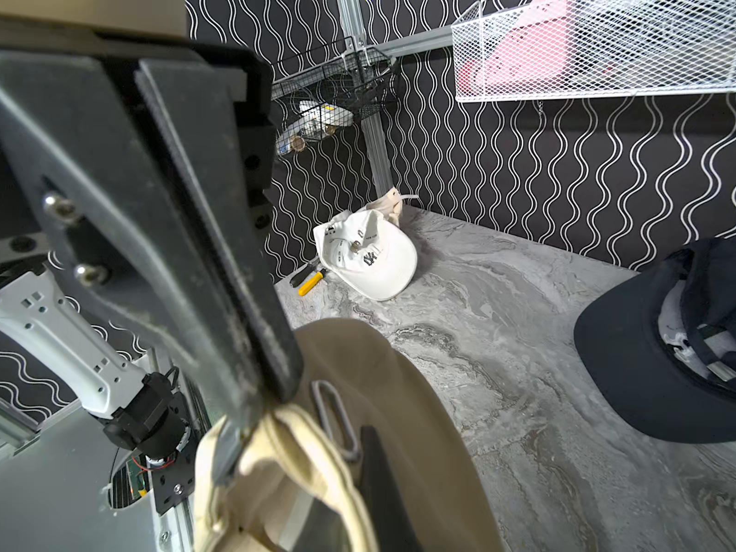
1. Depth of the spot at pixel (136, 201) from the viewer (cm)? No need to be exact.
about 6cm
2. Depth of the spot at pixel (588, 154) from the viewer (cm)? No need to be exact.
about 55cm
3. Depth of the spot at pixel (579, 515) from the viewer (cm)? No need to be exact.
about 34cm
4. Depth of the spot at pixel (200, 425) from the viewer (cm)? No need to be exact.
about 53cm
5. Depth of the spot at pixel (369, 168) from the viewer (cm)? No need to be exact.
about 99cm
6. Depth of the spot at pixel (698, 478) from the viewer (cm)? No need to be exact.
about 34cm
